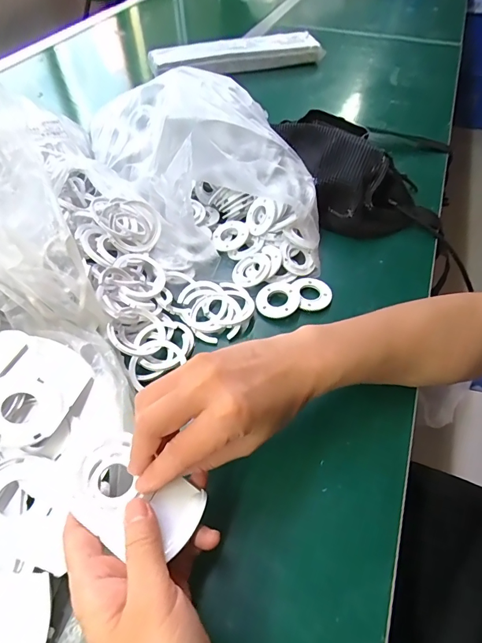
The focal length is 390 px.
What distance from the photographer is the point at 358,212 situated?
0.48m

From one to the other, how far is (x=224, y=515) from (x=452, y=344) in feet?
0.72

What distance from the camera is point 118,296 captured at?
14.45 inches

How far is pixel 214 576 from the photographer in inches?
10.05

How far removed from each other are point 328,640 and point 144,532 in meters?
0.13

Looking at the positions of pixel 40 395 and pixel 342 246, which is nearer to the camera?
pixel 40 395

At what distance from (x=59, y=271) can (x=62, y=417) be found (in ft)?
0.38

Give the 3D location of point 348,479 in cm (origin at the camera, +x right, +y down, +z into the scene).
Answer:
(8.3, 12.1, 29.8)

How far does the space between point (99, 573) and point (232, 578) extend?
92 mm

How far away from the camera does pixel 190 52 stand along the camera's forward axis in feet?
3.40

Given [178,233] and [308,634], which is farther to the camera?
[178,233]

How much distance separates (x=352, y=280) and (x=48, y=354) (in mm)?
317

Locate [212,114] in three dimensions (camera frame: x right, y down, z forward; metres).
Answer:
(-0.031, -0.229, 0.431)

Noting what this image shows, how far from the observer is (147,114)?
49.0 centimetres

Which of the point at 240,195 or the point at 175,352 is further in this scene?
the point at 240,195

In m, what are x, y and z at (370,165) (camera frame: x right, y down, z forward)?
(0.159, -0.193, 0.479)

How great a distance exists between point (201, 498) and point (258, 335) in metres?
0.18

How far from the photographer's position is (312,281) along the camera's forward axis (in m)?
0.42

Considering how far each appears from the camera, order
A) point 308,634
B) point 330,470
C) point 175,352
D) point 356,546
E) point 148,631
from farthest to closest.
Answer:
point 175,352 > point 330,470 > point 356,546 > point 308,634 > point 148,631

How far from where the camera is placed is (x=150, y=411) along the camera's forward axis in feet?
0.73

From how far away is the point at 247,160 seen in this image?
464mm

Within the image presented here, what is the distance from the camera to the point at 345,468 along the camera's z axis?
0.30 m

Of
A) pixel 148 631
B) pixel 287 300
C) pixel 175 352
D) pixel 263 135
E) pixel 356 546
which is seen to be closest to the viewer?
pixel 148 631
